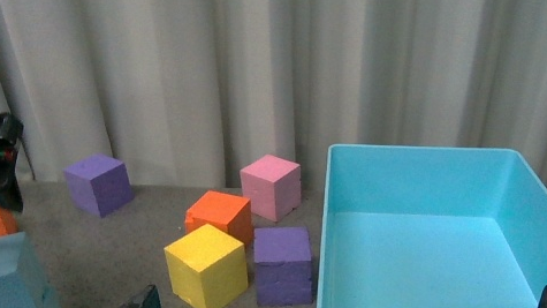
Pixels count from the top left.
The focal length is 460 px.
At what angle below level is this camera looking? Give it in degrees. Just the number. 24
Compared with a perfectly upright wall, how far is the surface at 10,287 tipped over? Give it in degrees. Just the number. 2
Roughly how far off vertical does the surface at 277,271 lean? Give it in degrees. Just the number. 2
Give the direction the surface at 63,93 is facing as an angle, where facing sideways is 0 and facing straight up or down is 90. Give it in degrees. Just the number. 4
